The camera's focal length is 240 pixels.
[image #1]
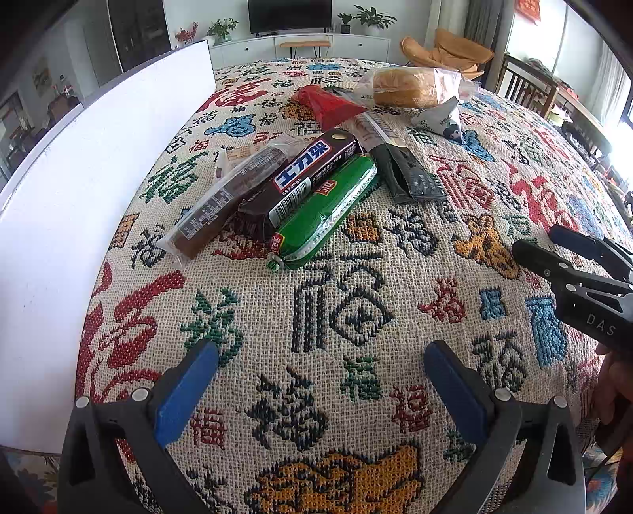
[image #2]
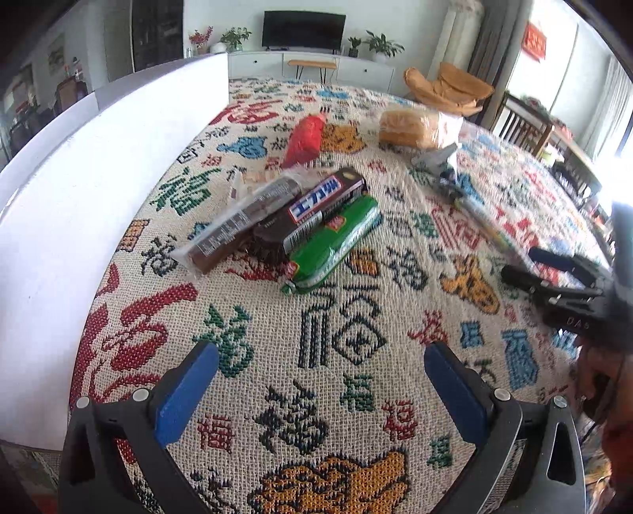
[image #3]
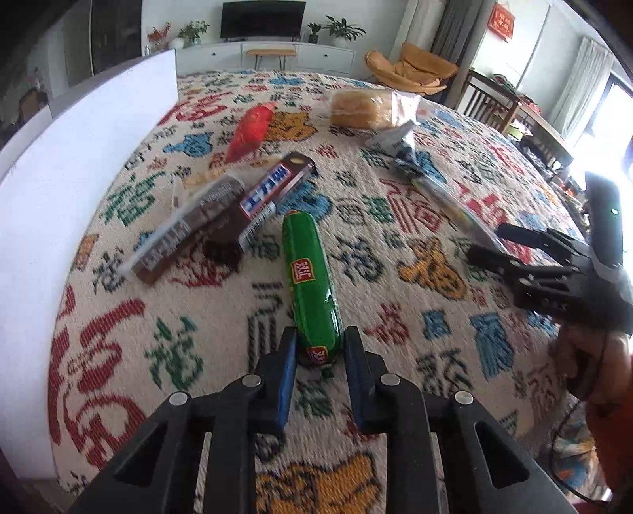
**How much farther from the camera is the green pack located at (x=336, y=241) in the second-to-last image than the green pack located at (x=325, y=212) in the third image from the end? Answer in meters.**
0.022

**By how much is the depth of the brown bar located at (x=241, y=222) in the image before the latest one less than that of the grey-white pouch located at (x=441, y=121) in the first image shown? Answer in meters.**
0.047

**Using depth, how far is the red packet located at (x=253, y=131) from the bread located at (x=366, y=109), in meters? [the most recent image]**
0.118

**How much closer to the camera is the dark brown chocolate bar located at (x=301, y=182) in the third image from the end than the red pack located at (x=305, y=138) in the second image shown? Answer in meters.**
0.071

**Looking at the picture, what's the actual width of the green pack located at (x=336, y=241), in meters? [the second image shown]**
0.023

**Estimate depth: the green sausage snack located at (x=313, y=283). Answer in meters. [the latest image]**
0.125

